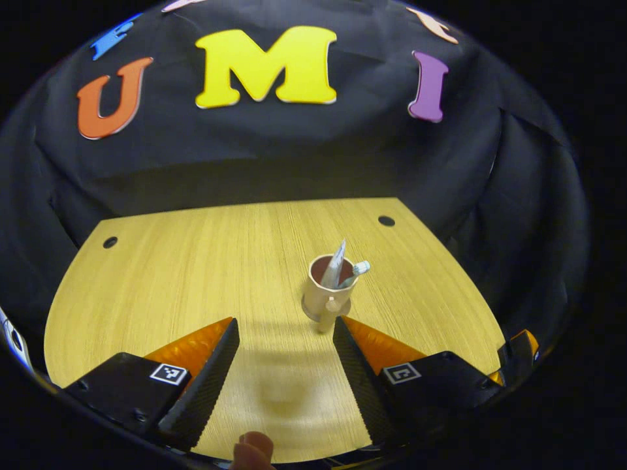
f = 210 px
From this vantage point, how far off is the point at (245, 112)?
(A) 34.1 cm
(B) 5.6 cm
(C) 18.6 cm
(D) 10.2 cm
(A) 34.1 cm
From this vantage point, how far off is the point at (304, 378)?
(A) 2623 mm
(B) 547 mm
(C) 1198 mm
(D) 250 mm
(D) 250 mm
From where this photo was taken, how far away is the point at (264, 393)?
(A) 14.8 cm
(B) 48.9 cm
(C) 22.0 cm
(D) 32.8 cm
(C) 22.0 cm
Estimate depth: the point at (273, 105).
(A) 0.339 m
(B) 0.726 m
(A) 0.339 m
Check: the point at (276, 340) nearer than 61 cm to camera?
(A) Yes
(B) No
(A) Yes
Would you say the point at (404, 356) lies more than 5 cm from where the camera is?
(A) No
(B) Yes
(B) Yes
